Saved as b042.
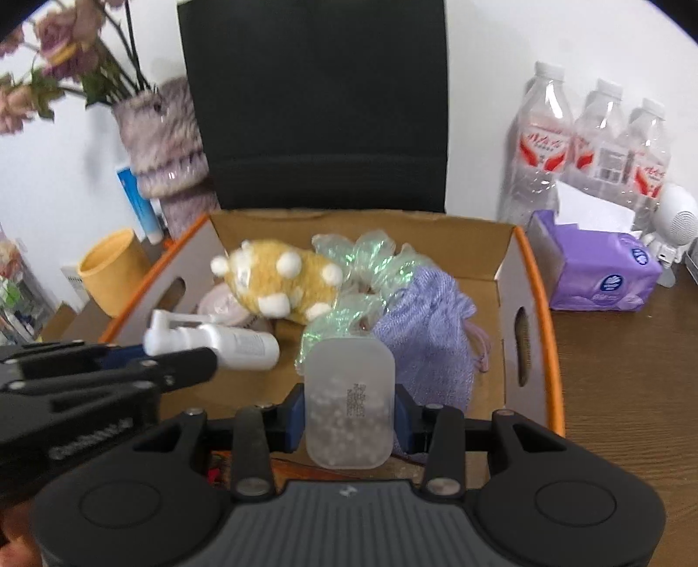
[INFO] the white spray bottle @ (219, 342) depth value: 174 mm
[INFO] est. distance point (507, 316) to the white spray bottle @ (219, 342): 228 mm
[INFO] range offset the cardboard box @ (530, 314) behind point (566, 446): 144 mm
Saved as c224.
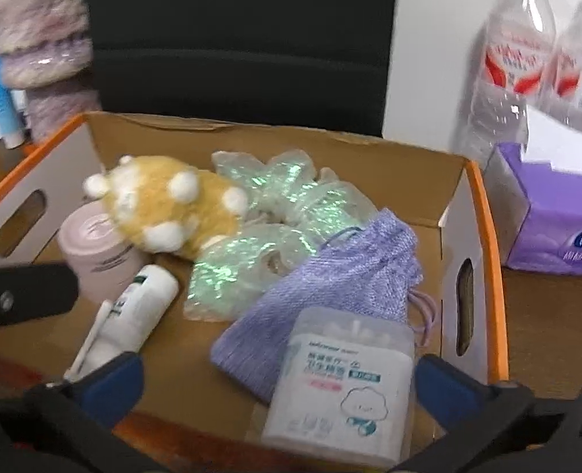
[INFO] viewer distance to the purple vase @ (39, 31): 322 mm
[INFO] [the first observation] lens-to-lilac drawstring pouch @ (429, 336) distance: 229 mm
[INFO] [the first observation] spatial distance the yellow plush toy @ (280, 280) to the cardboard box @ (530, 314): 178 mm
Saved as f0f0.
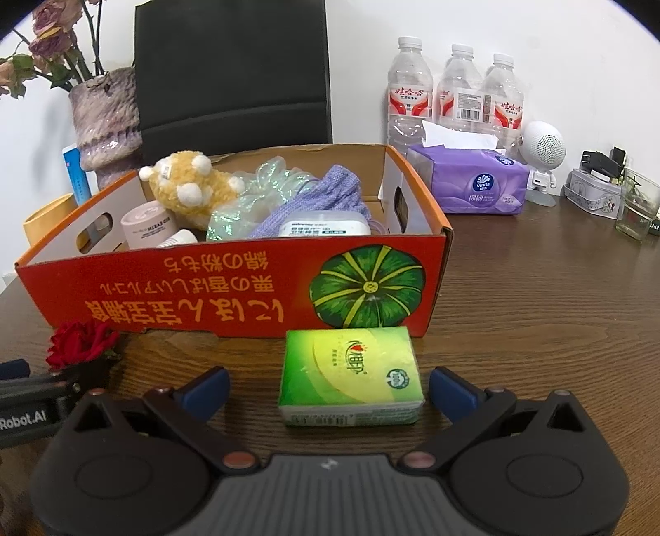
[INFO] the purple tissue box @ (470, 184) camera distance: 302 mm
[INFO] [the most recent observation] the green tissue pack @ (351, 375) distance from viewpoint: 140 mm
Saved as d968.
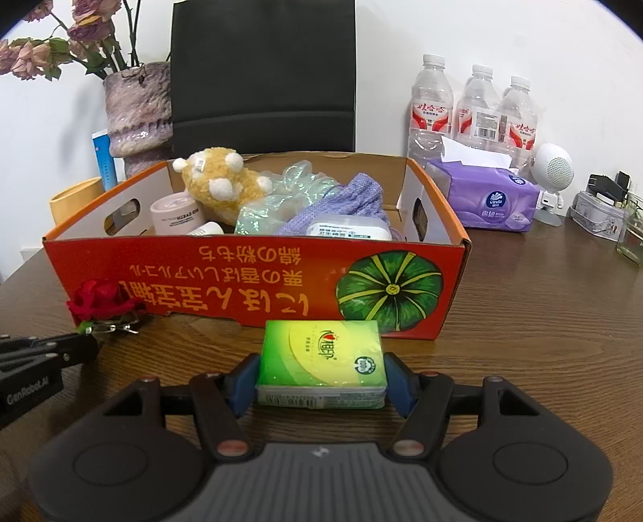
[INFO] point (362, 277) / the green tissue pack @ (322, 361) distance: 51 mm
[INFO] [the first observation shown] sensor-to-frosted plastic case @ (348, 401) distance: 129 mm
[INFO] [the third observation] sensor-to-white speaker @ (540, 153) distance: 343 mm
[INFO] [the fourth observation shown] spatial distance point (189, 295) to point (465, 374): 181 mm
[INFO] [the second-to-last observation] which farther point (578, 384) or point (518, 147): Point (518, 147)
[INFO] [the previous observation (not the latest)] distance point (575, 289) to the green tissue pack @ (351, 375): 231 mm
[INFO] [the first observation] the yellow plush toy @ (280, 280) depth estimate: 215 mm
